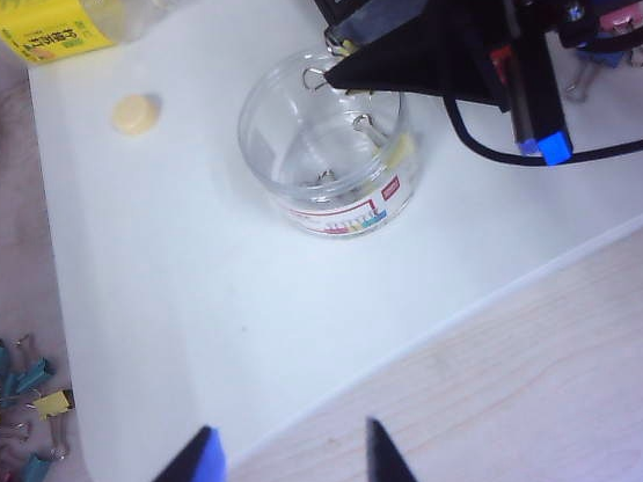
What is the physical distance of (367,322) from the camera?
1.023 feet

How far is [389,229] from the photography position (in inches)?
13.00

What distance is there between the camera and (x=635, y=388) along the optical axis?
307 millimetres

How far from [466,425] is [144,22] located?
0.417 metres

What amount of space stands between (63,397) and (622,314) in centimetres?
39.8

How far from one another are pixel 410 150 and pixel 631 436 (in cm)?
20.8

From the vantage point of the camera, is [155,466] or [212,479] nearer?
[212,479]

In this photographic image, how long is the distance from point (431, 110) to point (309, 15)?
144 millimetres

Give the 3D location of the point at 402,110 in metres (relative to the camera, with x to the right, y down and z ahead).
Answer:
(0.044, -0.071, 0.285)

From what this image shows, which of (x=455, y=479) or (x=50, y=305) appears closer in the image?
(x=455, y=479)

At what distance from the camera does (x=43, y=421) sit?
0.418 meters

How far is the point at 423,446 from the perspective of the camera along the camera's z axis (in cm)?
33.1

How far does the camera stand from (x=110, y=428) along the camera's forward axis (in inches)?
13.18

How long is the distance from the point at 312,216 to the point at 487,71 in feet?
0.444

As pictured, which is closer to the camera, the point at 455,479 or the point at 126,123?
the point at 455,479

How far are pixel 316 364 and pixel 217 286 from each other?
0.290 ft

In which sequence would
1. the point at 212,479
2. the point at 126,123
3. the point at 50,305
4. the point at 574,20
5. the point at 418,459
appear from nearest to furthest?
the point at 212,479
the point at 574,20
the point at 418,459
the point at 126,123
the point at 50,305

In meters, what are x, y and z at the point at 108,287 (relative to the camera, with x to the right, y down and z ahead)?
(-0.149, 0.033, 0.377)

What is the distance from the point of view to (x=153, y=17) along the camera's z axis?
469mm

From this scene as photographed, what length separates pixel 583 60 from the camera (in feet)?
1.093

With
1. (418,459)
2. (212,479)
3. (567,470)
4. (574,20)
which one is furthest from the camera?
(418,459)

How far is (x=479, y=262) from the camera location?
12.02 inches

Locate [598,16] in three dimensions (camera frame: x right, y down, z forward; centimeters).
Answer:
(10.5, -8.5, 19.4)
